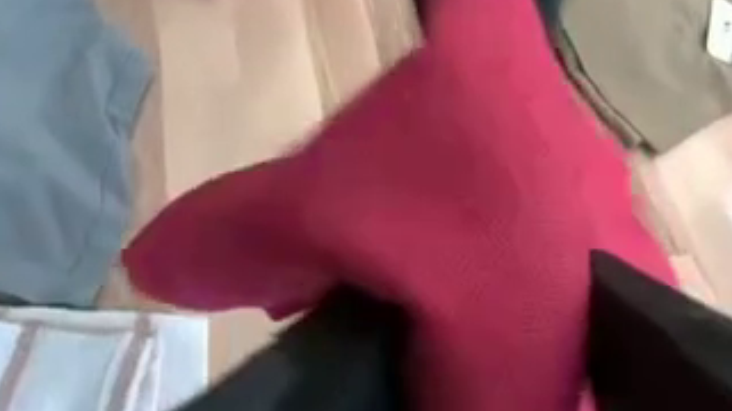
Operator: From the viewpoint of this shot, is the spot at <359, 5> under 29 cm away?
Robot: Nope
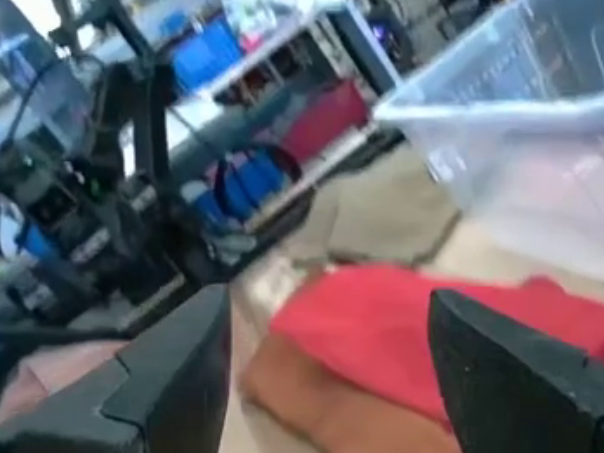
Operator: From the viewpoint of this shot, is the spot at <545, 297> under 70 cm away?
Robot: Yep
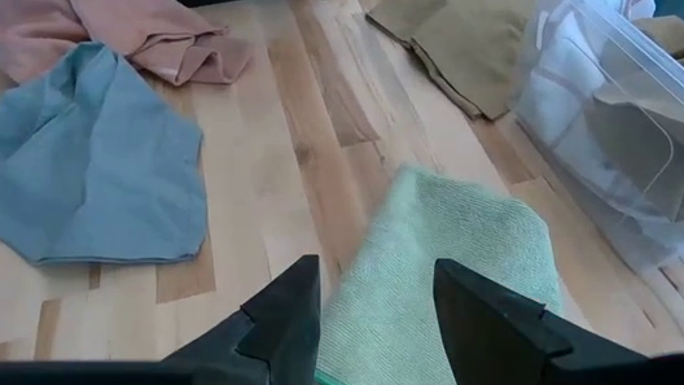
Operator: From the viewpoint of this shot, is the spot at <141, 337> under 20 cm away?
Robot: Nope
